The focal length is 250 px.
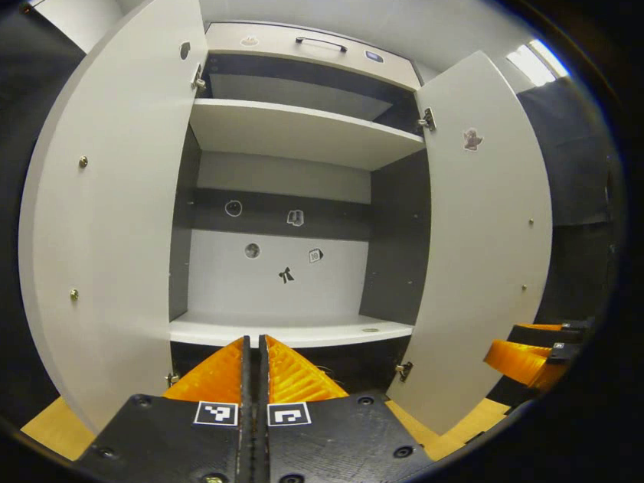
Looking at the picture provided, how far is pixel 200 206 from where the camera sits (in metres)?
0.501

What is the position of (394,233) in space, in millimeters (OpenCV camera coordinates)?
(170, -18, 553)

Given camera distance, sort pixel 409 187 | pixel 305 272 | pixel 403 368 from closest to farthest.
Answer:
pixel 403 368 → pixel 409 187 → pixel 305 272

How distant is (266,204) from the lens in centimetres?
55.6

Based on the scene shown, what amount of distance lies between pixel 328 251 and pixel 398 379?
38.9cm

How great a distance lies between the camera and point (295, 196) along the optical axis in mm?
581

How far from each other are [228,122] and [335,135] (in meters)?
0.202

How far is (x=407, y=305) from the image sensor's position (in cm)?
47.6

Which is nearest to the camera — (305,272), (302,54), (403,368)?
(302,54)

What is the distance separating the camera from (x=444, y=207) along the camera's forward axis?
1.285 ft

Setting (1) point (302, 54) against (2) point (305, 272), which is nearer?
(1) point (302, 54)

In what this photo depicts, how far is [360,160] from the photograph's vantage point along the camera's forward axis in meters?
0.566

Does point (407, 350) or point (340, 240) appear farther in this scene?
point (340, 240)

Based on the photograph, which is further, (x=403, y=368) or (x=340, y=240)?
(x=340, y=240)

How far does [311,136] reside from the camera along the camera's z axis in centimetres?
44.1

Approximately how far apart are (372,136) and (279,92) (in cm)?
23.8

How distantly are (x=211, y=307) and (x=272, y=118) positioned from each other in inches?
19.09

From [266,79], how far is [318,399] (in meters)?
0.554

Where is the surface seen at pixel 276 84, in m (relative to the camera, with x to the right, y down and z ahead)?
(-0.073, -0.377, 0.414)

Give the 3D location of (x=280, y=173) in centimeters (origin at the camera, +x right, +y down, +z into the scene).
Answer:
(-9.5, -18.7, 56.4)

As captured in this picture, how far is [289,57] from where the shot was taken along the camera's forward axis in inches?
12.61

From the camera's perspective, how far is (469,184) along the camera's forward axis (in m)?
0.331

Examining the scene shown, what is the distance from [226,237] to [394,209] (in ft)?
1.305
